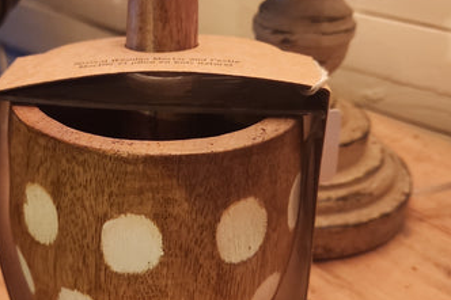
the lamp base pedestal depth estimate (cm) = 53.7
the surface at (x=332, y=207) depth estimate (cm) = 53.2
the surface at (x=337, y=198) depth estimate (cm) = 53.2
